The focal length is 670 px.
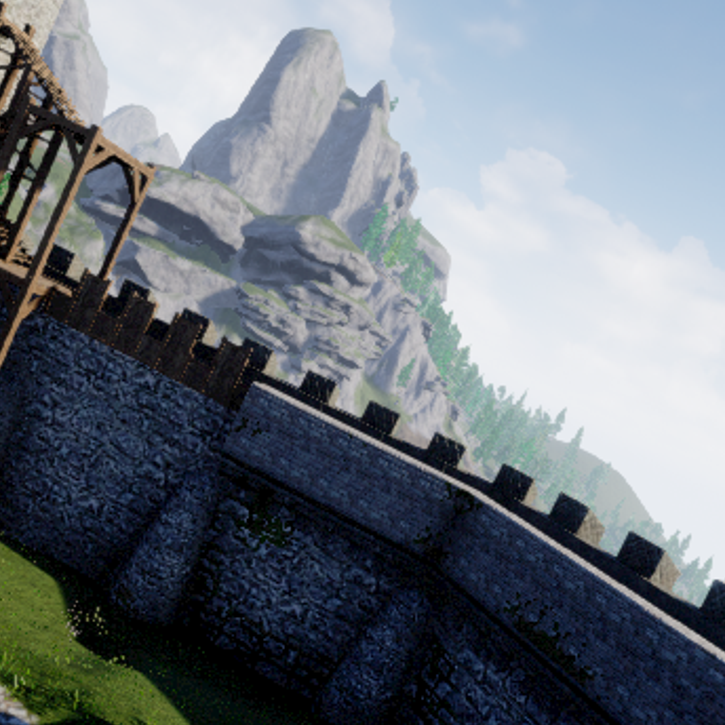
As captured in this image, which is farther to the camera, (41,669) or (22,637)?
(22,637)

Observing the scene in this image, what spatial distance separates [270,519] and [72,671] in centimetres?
839

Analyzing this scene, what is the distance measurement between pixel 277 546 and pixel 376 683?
5.54 meters

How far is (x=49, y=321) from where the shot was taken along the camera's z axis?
2528 cm

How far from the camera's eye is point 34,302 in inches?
977

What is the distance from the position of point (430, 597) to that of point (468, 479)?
5371mm

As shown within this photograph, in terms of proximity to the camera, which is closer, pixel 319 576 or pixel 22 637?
pixel 22 637

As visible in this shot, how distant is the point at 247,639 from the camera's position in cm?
2305

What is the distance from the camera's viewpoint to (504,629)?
1865 cm

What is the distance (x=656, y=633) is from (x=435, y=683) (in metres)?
7.65

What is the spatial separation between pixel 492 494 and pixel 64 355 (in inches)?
663

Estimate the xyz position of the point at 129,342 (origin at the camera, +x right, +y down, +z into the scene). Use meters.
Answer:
(-8.45, -0.66, 24.56)

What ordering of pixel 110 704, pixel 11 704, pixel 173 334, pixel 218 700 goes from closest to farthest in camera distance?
pixel 11 704 < pixel 110 704 < pixel 218 700 < pixel 173 334

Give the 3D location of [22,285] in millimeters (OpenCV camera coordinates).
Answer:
(-12116, -2668, 24195)

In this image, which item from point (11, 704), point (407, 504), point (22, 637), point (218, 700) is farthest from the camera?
point (407, 504)

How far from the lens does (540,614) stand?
17861mm

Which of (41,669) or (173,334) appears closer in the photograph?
(41,669)

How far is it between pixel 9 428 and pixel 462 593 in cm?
1748

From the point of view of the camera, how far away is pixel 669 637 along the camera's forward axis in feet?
49.7

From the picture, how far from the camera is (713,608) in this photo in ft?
61.1

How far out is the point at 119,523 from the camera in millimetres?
24249

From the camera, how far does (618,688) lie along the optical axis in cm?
1559

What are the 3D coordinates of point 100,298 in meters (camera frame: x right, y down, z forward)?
(-9.60, -2.28, 24.84)
